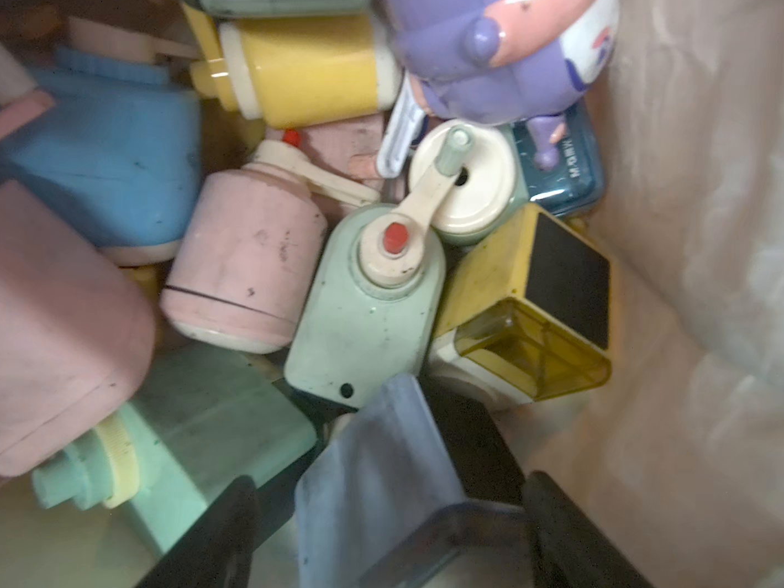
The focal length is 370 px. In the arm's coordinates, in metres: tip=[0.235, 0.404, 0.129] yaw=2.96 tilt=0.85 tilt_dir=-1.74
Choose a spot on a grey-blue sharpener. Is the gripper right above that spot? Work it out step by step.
Grey-blue sharpener: at (370, 456)
Going straight down, the gripper lands at: (392, 493)
Error right in the image: about -0.007 m
Error up in the image: about 0.010 m
Image right, in the arm's axes = (cos(yaw), sin(yaw)) = (cos(2.96), sin(2.96)) = (-0.984, 0.181)
Image up, in the arm's axes = (-sin(yaw), cos(yaw)) = (-0.181, -0.984)
Move = error right * image right + error up * image up = -0.007 * (-0.984, 0.181) + 0.010 * (-0.181, -0.984) = (0.005, -0.011) m
New position = tip + move = (0.235, 0.404) + (0.005, -0.011) = (0.240, 0.393) m
Distance to move = sqrt(0.005^2 + (-0.011)^2) = 0.012 m
Lined up (within 0.02 m)? 0.012 < 0.02, so yes
